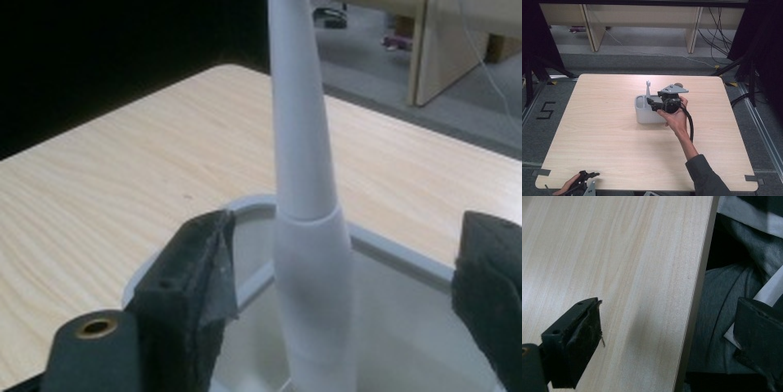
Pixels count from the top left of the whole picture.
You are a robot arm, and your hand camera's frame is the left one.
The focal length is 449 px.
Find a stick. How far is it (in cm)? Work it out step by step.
Position in the image: (306, 221)
Edge pixels: (276, 213), (342, 211)
Span in pixels = sqrt((342 - 276)^2 + (213 - 211)^2) = 66 px
Physical span: about 1.7 cm
Depth = focal length * physical span / span in pixels = 449 * 1.7 / 66 = 11.6 cm
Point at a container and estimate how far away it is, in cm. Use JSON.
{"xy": [405, 254], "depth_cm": 15.6}
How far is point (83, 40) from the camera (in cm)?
53.1
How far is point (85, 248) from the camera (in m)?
0.32
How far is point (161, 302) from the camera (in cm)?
6.9
